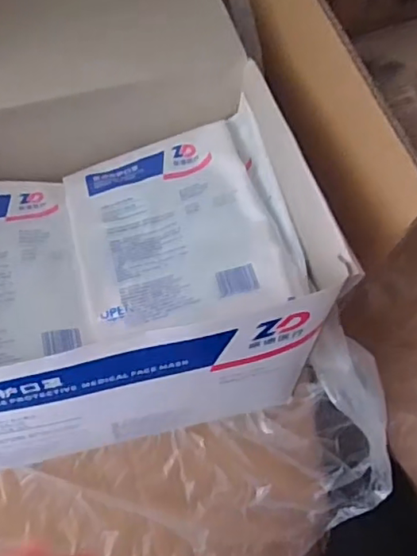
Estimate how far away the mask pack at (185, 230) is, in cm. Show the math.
Opposite edges: (92, 331), (304, 274)
Actual span ≈ 15.1 cm
Span in the image = √((304 - 92)² + (331 - 274)²) = 220 px
Focal length ≈ 560 px
Distance = focal length · actual span / span in the image = 560 · 15.1 / 220 = 38.4 cm
